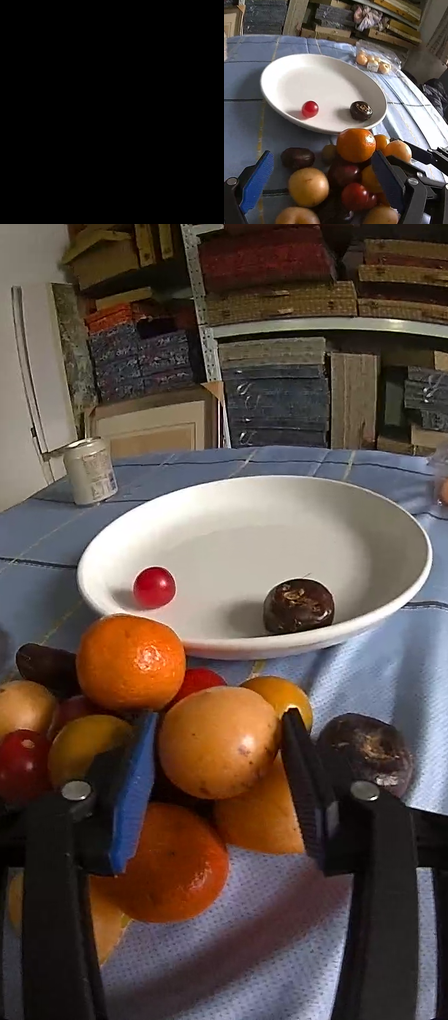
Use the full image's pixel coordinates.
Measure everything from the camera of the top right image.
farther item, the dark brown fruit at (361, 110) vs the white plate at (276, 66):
white plate
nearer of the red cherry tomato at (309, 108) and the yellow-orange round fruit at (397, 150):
yellow-orange round fruit
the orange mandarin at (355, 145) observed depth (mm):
151
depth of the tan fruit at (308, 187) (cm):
13
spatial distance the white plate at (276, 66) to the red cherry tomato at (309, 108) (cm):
14
